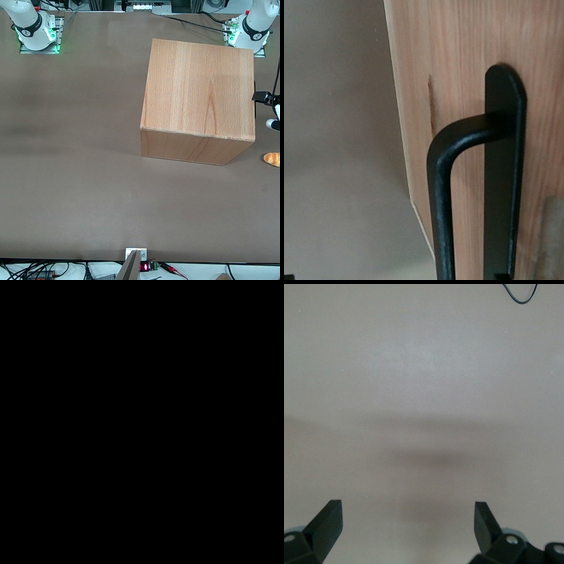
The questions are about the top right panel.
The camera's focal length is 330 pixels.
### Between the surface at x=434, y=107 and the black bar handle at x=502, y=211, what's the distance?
Approximately 4.5 inches.

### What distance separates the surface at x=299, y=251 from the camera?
17.9 inches.

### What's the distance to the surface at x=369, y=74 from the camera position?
Looks like 14.9 inches.

